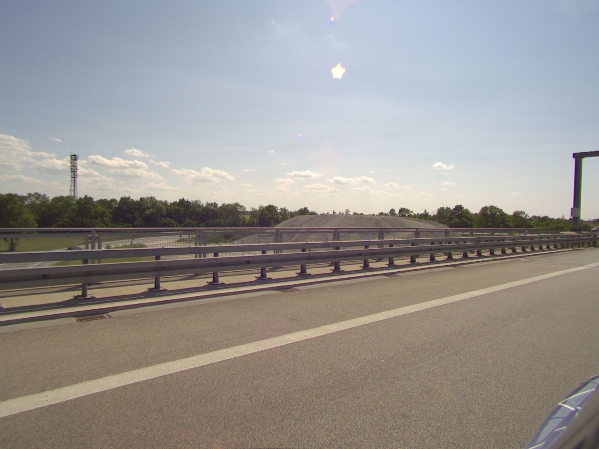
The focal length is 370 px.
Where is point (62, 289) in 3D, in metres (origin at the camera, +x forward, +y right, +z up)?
(6.74, -4.49, -1.18)

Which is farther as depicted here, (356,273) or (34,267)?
(356,273)

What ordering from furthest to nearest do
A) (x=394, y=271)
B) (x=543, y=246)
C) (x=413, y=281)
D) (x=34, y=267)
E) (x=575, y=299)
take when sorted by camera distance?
(x=543, y=246) > (x=394, y=271) > (x=413, y=281) > (x=575, y=299) > (x=34, y=267)

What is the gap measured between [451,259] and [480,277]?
12.5 feet

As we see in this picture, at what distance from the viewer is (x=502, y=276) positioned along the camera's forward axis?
1087cm

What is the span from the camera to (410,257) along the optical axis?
47.2 feet

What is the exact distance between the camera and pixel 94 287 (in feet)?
23.0

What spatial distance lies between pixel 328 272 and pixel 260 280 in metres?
2.34

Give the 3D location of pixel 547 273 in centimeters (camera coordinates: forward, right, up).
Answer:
(1172, 737, -141)

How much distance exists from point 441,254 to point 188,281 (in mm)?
11463

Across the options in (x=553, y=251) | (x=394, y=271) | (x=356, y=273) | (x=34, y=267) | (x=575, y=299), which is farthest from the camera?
(x=553, y=251)

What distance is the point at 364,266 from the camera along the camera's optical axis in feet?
38.0

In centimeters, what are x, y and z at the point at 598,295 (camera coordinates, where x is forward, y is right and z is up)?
(825, 619, -143)

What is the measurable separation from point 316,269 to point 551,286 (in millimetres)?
5635

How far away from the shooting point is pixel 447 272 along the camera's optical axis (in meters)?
11.5

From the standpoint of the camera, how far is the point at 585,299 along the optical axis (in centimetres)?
771

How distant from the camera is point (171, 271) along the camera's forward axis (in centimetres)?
712

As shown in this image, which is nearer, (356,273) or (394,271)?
(356,273)

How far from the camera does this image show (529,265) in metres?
13.9

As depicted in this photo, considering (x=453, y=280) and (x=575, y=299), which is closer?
(x=575, y=299)

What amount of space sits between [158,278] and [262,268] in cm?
246

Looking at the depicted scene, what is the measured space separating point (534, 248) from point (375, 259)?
1325cm

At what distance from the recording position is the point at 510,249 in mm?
20116
